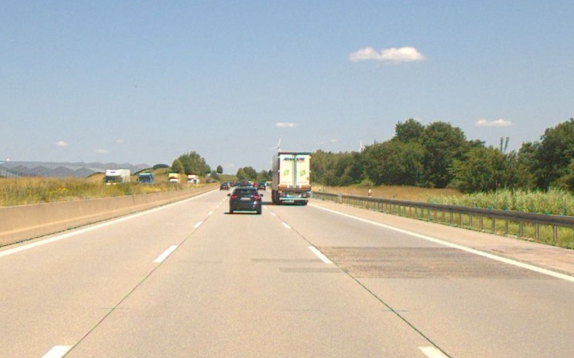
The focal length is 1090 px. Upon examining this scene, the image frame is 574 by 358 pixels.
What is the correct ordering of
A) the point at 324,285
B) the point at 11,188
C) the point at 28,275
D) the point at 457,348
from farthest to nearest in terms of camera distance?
1. the point at 11,188
2. the point at 28,275
3. the point at 324,285
4. the point at 457,348

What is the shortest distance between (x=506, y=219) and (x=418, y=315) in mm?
32080

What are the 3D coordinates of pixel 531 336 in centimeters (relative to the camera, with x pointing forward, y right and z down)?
(1144, 255, 156)

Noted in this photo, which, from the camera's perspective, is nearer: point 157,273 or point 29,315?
point 29,315

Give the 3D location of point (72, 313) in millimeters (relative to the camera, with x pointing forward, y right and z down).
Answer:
(13060, -2574, 1538)

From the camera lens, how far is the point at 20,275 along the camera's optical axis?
18278 millimetres

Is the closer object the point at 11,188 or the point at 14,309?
the point at 14,309

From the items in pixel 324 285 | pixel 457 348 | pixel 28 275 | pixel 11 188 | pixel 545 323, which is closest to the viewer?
pixel 457 348

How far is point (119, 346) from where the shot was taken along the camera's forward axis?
34.0 feet

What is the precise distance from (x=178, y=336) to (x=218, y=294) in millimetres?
4263

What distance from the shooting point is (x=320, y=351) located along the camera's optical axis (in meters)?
10.3

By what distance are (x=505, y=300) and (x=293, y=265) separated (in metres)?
6.58

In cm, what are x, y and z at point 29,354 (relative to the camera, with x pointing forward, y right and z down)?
(976, -231, 150)

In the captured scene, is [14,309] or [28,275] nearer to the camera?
[14,309]

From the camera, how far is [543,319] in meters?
13.0

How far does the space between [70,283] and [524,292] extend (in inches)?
273

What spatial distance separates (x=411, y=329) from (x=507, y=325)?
1.22m

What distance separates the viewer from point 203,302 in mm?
14228

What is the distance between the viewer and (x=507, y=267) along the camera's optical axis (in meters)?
21.4

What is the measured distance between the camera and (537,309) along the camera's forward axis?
14055 millimetres

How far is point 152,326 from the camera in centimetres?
1189

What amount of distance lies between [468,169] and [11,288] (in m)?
65.9

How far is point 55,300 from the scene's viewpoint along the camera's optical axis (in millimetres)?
14303
